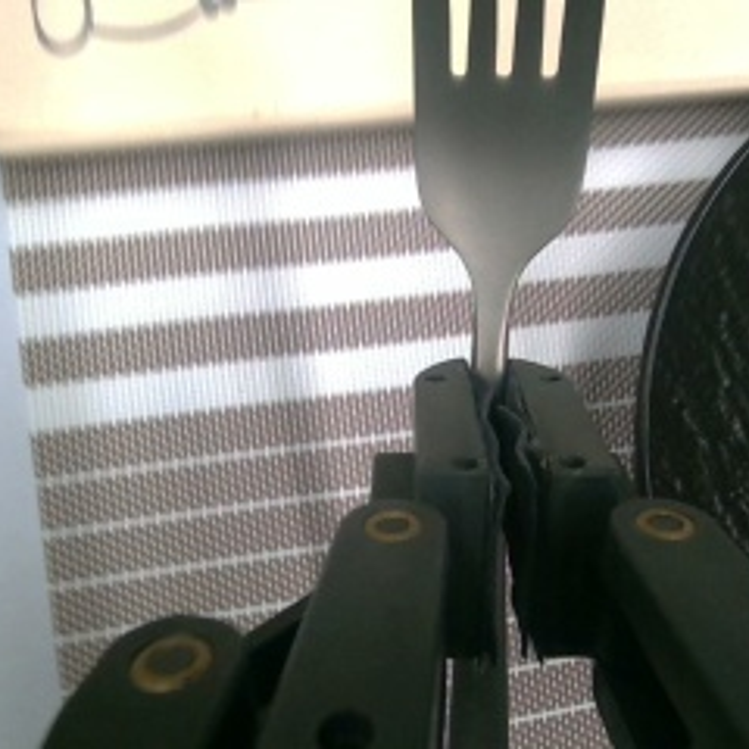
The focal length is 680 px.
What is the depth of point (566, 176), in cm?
9.8
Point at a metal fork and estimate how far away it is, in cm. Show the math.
Position in the image: (497, 123)
Edge pixels: (422, 193), (575, 193)
Size in pixels = 575 - 422 = 153 px
Physical size ≈ 2.2 cm
Distance = focal length * physical size / size in pixels = 680 * 2.2 / 153 = 9.8 cm
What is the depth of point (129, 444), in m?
0.17
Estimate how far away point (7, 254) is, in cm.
16.3
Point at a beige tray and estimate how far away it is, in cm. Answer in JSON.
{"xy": [10, 85], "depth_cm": 16.3}
